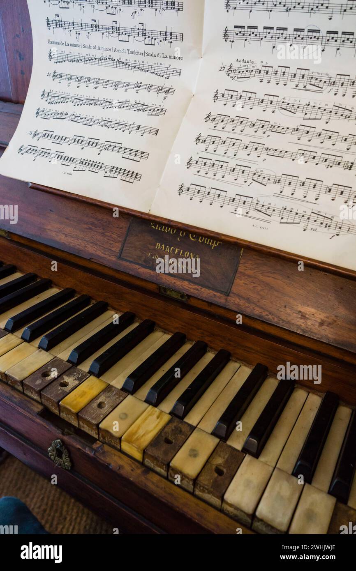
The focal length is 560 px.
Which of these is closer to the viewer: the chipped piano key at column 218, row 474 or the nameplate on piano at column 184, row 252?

The chipped piano key.

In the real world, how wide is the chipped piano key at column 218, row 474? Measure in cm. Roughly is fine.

2 centimetres.

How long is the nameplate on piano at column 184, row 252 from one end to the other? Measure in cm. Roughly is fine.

11 centimetres.

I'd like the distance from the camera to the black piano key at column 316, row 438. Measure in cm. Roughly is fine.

44 centimetres.

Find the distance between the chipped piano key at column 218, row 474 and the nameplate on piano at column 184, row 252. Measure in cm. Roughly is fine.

21 centimetres.

